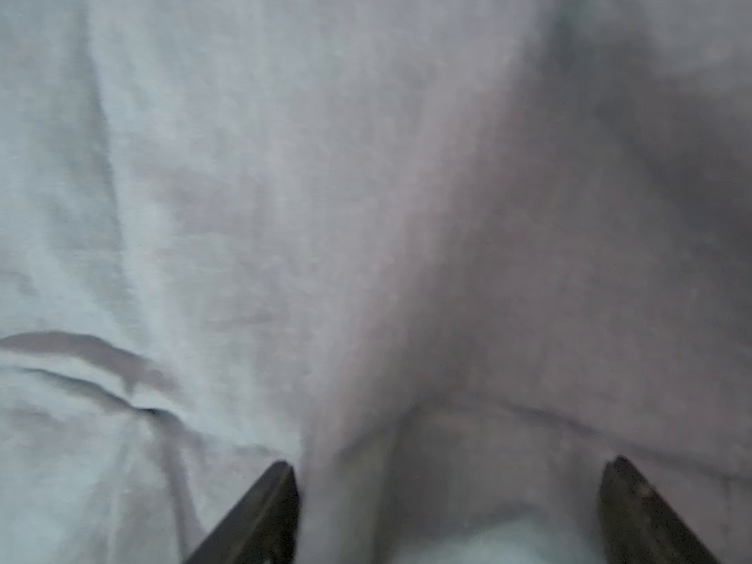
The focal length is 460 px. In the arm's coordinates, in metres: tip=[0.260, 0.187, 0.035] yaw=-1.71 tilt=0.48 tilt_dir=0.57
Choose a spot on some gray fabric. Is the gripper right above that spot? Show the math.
Gray fabric: at (441, 159)
Where the gripper would land: (470, 426)
Offset right in the image ≈ -0.007 m
Offset up in the image ≈ 0.064 m
Image right, in the arm's axes = (cos(yaw), sin(yaw)) = (cos(-1.71), sin(-1.71)) = (-0.139, -0.990)
Image up, in the arm's axes = (-sin(yaw), cos(yaw)) = (0.990, -0.139)
Move = offset right * image right + offset up * image up = -0.007 * (-0.139, -0.990) + 0.064 * (0.990, -0.139) = (0.064, -0.002) m
New position = tip + move = (0.260, 0.187) + (0.064, -0.002) = (0.324, 0.185) m
Length of the move = sqrt(0.064^2 + (-0.002)^2) = 0.064 m
Lined up (within 0.02 m)? 0.064 >= 0.02, so no
